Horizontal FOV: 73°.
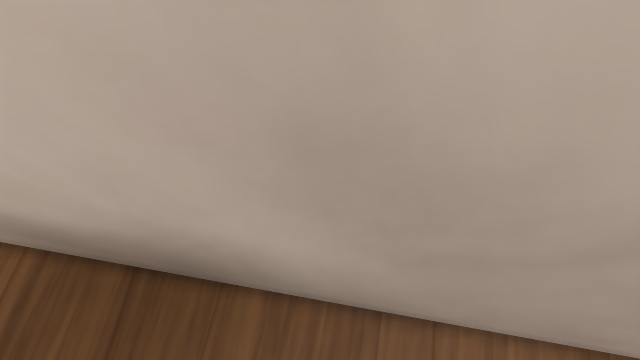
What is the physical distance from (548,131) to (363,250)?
12.93 inches

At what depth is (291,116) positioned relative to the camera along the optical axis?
0.299m

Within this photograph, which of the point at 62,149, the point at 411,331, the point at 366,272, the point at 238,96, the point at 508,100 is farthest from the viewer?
the point at 411,331

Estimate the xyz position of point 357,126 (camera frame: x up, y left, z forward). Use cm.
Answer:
(3.7, -2.6, 29.6)

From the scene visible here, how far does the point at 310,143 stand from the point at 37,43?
0.190m

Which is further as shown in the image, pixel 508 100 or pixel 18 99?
pixel 18 99

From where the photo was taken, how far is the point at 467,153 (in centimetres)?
30.2

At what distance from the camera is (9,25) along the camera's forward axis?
0.865ft

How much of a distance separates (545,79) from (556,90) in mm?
12

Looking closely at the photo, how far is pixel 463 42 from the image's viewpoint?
21.1cm

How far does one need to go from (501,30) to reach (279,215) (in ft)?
1.108

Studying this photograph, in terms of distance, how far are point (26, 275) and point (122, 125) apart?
0.854 meters

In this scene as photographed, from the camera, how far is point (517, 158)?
0.972 ft

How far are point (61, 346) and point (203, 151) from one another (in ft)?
2.651

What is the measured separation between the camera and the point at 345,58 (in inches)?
9.32

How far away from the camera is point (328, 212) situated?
455mm

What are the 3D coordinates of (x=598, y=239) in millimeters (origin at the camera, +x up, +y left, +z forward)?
(-54, -254, 394)

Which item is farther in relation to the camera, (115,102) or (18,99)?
(18,99)

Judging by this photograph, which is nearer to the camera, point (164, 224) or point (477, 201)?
point (477, 201)

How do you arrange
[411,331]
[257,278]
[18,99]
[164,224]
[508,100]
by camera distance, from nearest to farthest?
[508,100] → [18,99] → [164,224] → [257,278] → [411,331]

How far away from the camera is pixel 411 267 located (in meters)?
0.589

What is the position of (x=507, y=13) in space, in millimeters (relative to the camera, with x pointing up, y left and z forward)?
(74, -83, 192)

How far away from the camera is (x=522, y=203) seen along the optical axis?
0.356 metres
